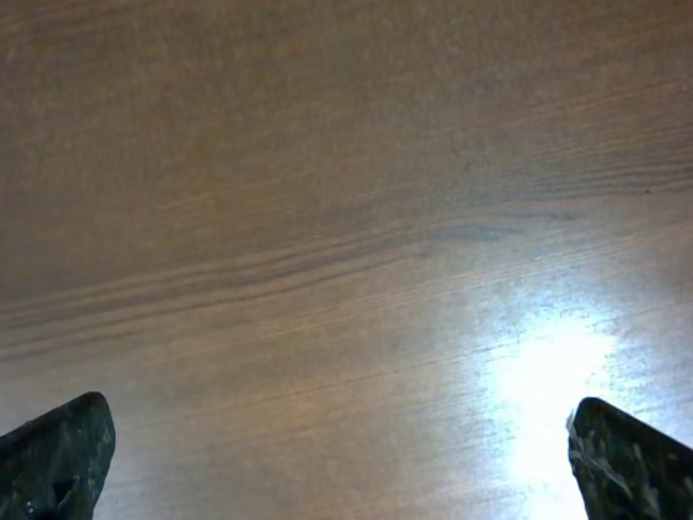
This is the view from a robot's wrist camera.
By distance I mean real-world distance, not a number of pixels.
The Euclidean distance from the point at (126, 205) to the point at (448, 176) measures 0.193m.
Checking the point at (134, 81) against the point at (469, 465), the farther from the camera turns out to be the point at (469, 465).
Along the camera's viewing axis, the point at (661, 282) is 0.305m out.
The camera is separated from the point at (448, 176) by 0.281m.
